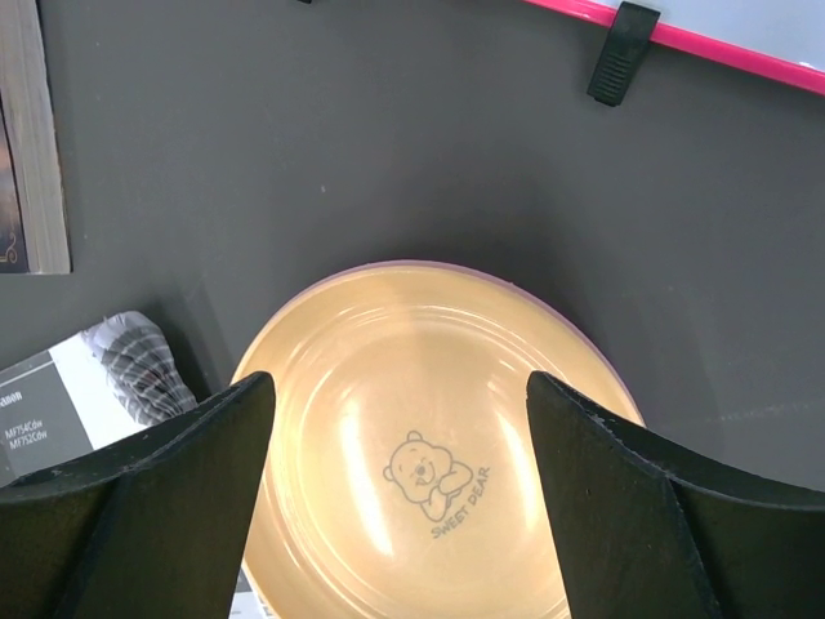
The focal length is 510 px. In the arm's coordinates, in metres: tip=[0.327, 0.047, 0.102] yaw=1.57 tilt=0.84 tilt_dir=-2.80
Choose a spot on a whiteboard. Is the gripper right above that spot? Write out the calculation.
Whiteboard: pixel (768, 38)
Where the gripper would land: (460, 345)
Offset right in the image ≈ 0.100 m
Offset up in the image ≈ 0.105 m
Image right, in the arm's axes = (cos(yaw), sin(yaw)) = (cos(1.57), sin(1.57)) = (0.001, 1.000)
Image up, in the arm's axes = (-sin(yaw), cos(yaw)) = (-1.000, 0.001)
Move = offset right · image right + offset up · image up = 0.100 · (0.001, 1.000) + 0.105 · (-1.000, 0.001) = (-0.105, 0.100) m
Goal = tip + move = (0.327, 0.047) + (-0.105, 0.100) = (0.222, 0.147) m
Length of the move = √((-0.105)² + 0.100²) = 0.145 m
Lined up (within 0.02 m)? 0.145 ≥ 0.02, so no
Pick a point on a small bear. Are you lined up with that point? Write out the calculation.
Small bear: pixel (431, 477)
Where the gripper would land: (460, 345)
Offset right in the image ≈ -0.014 m
Offset up in the image ≈ -0.064 m
Image right, in the arm's axes = (cos(yaw), sin(yaw)) = (cos(1.57), sin(1.57)) = (0.001, 1.000)
Image up, in the arm's axes = (-sin(yaw), cos(yaw)) = (-1.000, 0.001)
Move = offset right · image right + offset up · image up = -0.014 · (0.001, 1.000) + (-0.064) · (-1.000, 0.001) = (0.064, -0.014) m
Goal = tip + move = (0.327, 0.047) + (0.064, -0.014) = (0.391, 0.033) m
Length of the move = √(0.064² + (-0.014)²) = 0.066 m
Lined up (within 0.02 m)? 0.066 ≥ 0.02, so no
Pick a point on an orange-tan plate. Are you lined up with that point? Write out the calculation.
Orange-tan plate: pixel (400, 510)
Where the gripper would land: (460, 345)
Offset right in the image ≈ -0.030 m
Offset up in the image ≈ -0.082 m
Image right, in the arm's axes = (cos(yaw), sin(yaw)) = (cos(1.57), sin(1.57)) = (0.001, 1.000)
Image up, in the arm's axes = (-sin(yaw), cos(yaw)) = (-1.000, 0.001)
Move = offset right · image right + offset up · image up = -0.030 · (0.001, 1.000) + (-0.082) · (-1.000, 0.001) = (0.082, -0.030) m
Goal = tip + move = (0.327, 0.047) + (0.082, -0.030) = (0.409, 0.017) m
Length of the move = √(0.082² + (-0.030)²) = 0.087 m
Lined up (within 0.02 m)? 0.087 ≥ 0.02, so no
